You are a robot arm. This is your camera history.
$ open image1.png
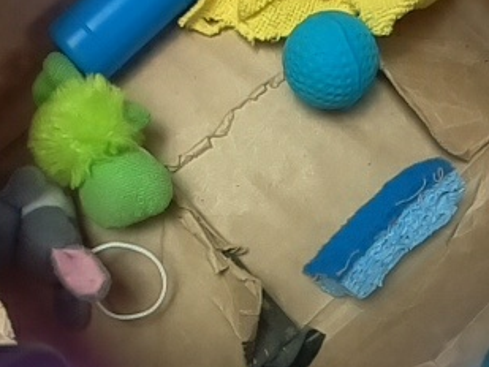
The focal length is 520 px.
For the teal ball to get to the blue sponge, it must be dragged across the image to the right.
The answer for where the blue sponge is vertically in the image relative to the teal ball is down.
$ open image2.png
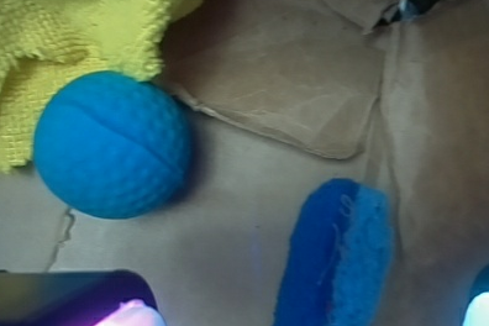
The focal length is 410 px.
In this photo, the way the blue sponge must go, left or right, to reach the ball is left.
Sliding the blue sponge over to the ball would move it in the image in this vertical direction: up.
